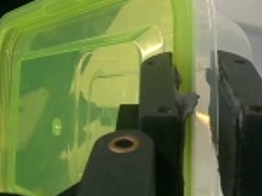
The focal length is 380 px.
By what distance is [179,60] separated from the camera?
11.1 centimetres

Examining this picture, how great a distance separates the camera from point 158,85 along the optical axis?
9.0 centimetres

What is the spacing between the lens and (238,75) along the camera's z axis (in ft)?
0.299

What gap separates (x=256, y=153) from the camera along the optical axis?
3.02 inches

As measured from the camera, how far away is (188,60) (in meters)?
0.107

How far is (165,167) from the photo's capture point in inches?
3.19

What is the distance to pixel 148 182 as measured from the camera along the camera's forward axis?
6.3 centimetres
